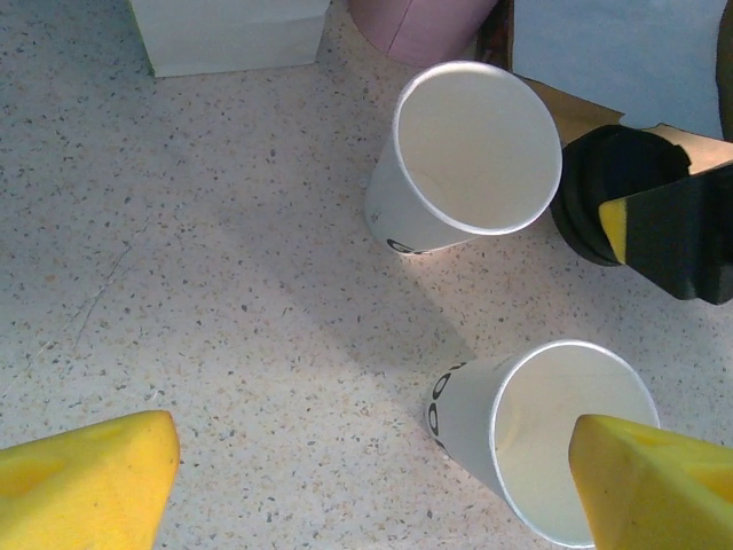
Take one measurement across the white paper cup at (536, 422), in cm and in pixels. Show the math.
Actual size: about 7.8 cm
Edges: (497, 494), (581, 342)
Size in the image = sqrt((581 - 497)^2 + (494 - 342)^2) = 174 px
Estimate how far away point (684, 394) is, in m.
0.346
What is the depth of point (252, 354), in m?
0.273
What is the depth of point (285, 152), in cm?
30.1
